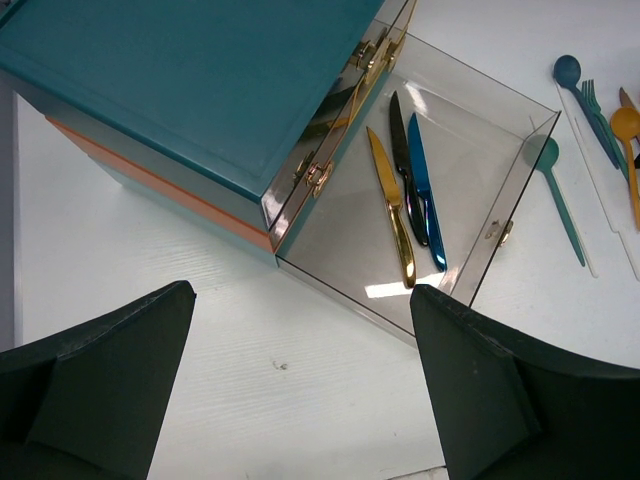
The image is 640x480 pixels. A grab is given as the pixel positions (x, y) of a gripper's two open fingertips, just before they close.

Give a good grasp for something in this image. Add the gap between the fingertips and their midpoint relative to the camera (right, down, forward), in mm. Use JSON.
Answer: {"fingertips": [[487, 221], [508, 234]], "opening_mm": 28, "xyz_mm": [209, -21, 448]}

